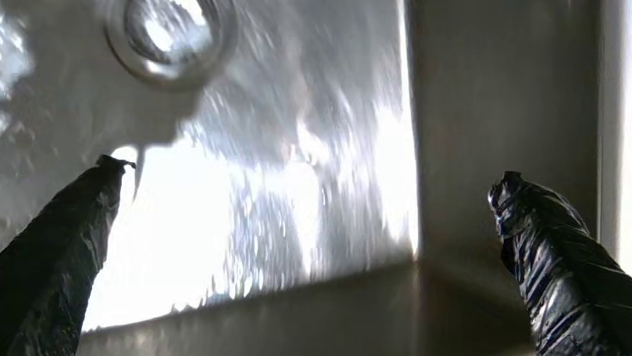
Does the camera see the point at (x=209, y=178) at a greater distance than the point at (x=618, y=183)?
yes
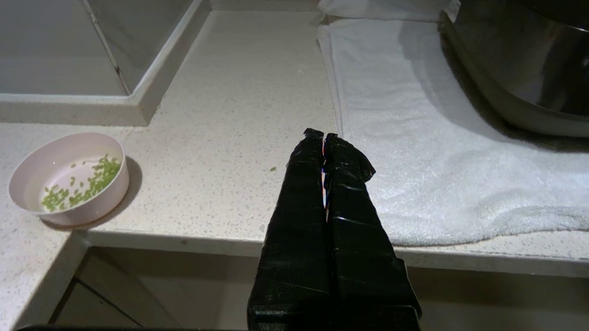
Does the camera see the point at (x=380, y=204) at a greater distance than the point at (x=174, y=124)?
no
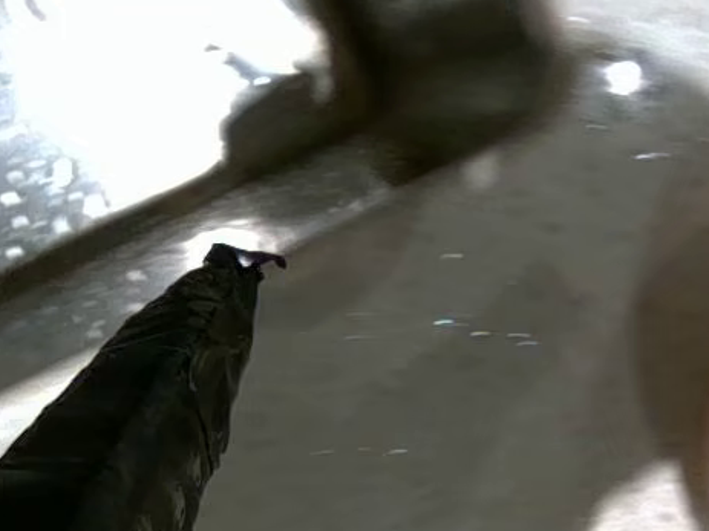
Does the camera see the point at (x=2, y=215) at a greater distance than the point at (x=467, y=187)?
yes
